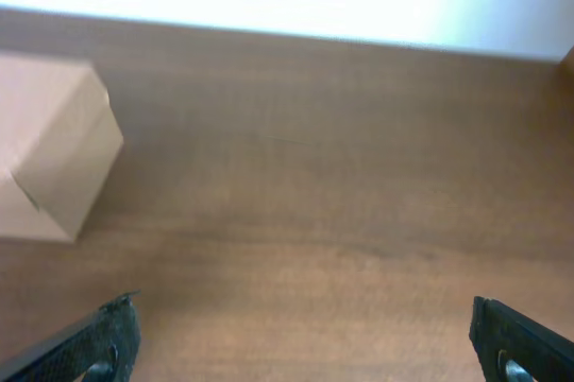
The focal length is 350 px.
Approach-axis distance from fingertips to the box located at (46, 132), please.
18.1 centimeters ahead.
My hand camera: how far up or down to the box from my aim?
0.3 centimeters up.
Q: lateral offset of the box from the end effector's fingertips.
Estimate: 20.1 centimeters to the left.
